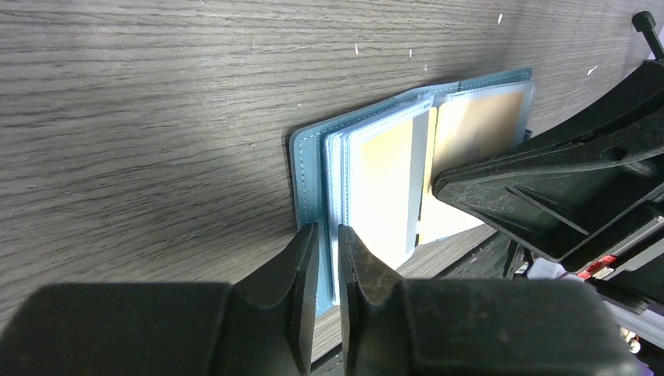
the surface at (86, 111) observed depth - 8.3 centimeters.
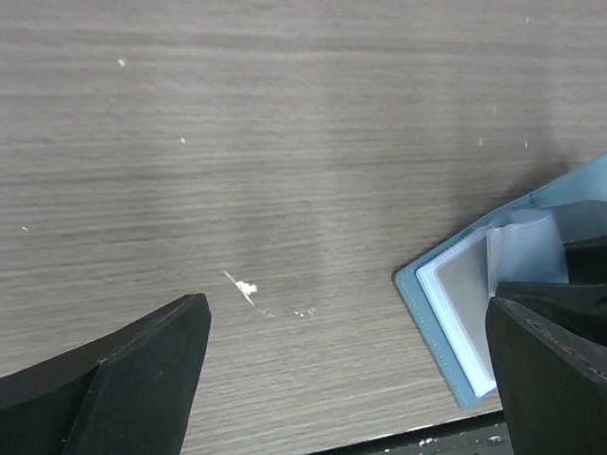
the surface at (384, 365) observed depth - 29.1 centimeters.
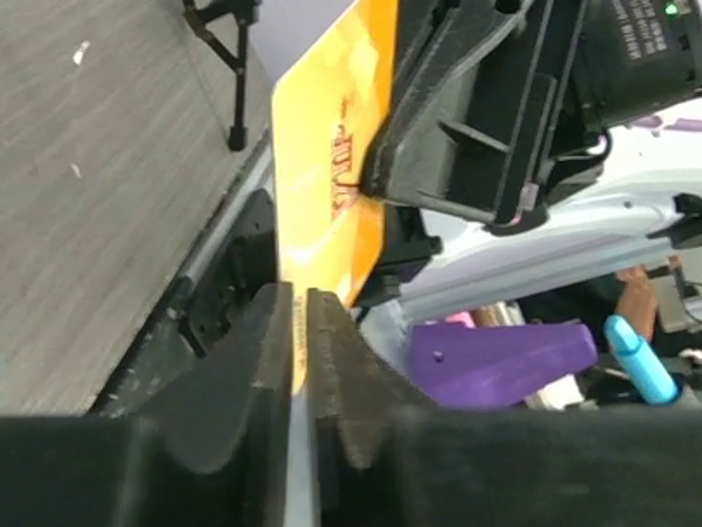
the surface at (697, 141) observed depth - 44.4 centimeters.
